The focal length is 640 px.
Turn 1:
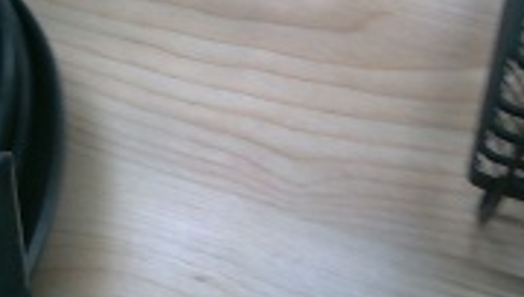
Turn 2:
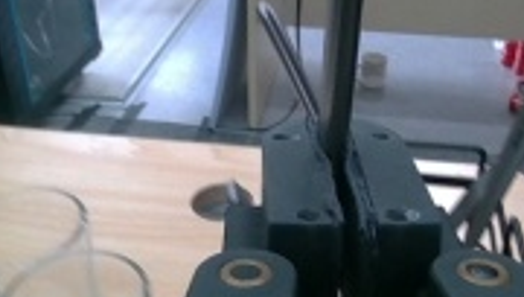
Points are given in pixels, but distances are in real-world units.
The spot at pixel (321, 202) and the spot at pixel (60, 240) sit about 277 mm from each other.
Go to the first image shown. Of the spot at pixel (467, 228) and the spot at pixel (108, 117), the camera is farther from the spot at pixel (108, 117).
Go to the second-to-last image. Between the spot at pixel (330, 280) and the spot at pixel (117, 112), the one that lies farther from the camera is the spot at pixel (117, 112).
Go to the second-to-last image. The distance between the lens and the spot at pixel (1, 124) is 153 mm.
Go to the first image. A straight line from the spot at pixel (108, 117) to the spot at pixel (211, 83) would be 35 mm long.
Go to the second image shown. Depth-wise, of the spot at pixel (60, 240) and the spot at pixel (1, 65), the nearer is the spot at pixel (60, 240).
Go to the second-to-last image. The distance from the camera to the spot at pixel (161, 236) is 185 mm.
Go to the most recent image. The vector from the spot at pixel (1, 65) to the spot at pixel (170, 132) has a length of 509 mm.
